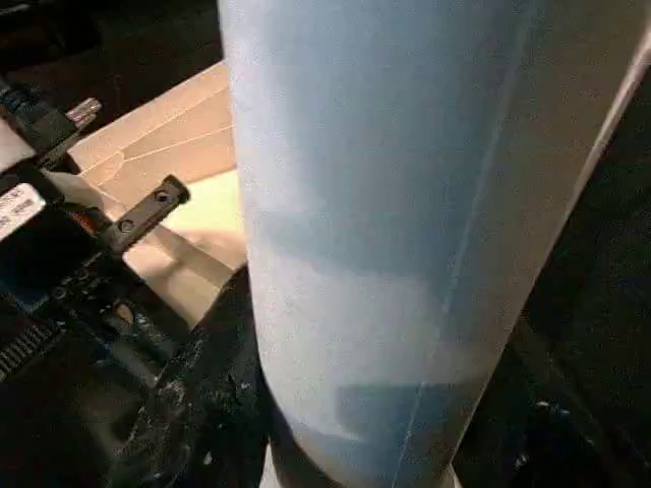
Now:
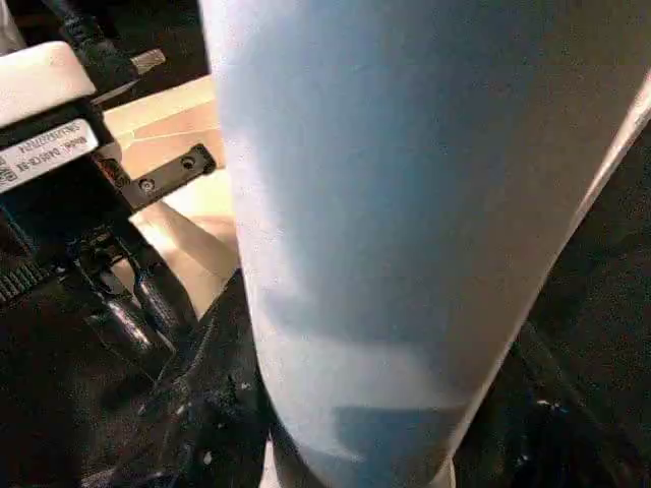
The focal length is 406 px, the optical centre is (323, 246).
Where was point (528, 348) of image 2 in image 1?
on the gripper
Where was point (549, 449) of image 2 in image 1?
on the gripper
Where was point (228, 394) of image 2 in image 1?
on the gripper
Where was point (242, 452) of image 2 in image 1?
on the gripper
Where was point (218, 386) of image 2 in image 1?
on the gripper
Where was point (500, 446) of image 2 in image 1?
on the gripper
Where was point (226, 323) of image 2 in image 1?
on the gripper
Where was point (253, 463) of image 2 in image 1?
on the gripper
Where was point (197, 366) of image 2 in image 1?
on the gripper
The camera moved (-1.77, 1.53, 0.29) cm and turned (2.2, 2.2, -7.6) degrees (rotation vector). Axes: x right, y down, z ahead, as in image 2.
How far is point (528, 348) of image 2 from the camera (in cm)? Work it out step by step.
Match in image 1: it moves with the camera, so can't triangulate
Depth by eye ~ 7.3 cm
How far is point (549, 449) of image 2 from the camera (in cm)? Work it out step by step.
Match in image 1: it moves with the camera, so can't triangulate
Depth by eye ~ 6.3 cm
